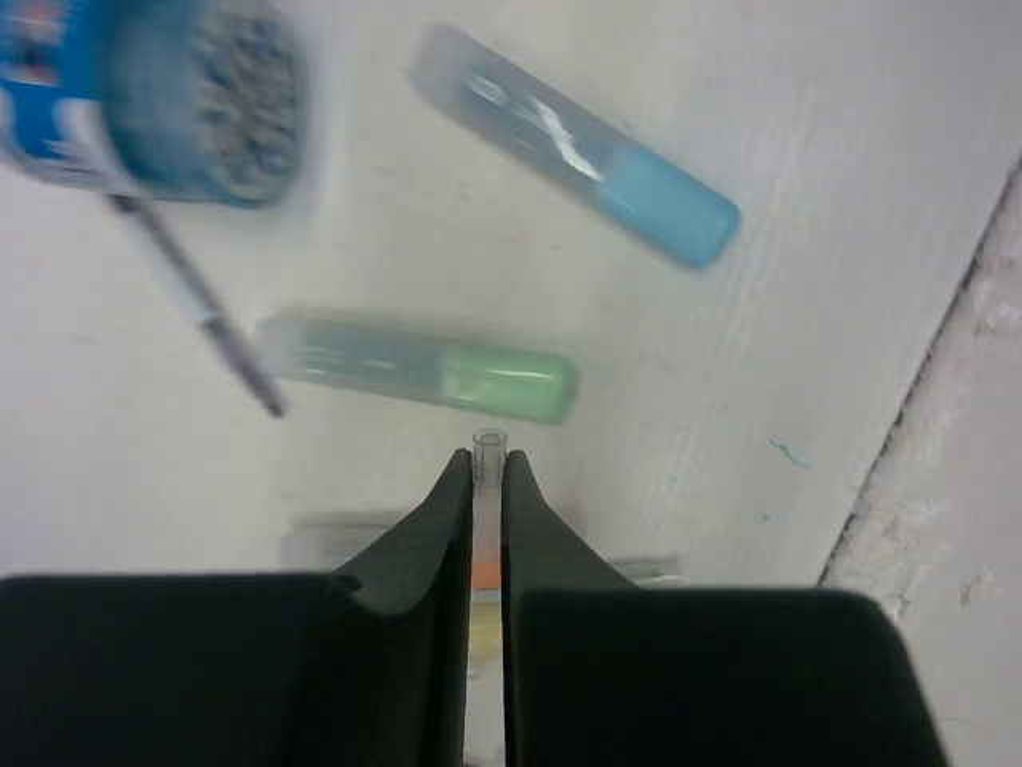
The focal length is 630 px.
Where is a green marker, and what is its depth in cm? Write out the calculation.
Pixel: (417, 365)
Edges: (259, 336), (575, 392)
Apparent size = √((575 − 259)² + (392 − 336)²) = 321 px
Actual size ≈ 12.1 cm
Distance from the camera = focal length × actual size / apparent size = 630 × 12.1 / 321 = 23.7 cm
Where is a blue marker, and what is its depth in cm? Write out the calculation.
Pixel: (578, 146)
Edges: (420, 50), (727, 246)
Apparent size = √((727 − 420)² + (246 − 50)²) = 364 px
Actual size ≈ 12.2 cm
Distance from the camera = focal length × actual size / apparent size = 630 × 12.2 / 364 = 21.1 cm
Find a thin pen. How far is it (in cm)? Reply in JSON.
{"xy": [200, 315], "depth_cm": 23.4}
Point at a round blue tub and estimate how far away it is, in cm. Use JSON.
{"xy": [160, 93], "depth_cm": 16.6}
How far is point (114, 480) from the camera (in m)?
0.267
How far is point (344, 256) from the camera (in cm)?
23.0
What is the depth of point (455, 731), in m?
0.070
